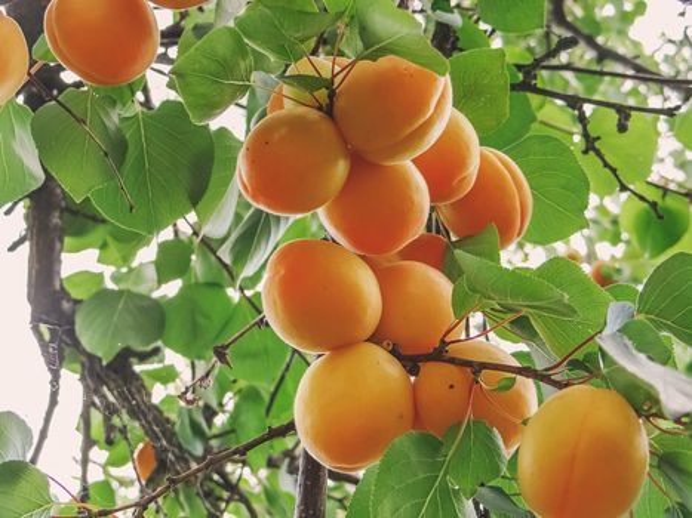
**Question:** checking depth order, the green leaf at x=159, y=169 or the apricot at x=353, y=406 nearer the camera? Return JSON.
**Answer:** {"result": "apricot"}

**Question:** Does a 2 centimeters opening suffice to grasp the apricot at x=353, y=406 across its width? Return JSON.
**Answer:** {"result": false}

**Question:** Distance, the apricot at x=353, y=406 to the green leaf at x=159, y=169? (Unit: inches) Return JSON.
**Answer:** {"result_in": 8.1}

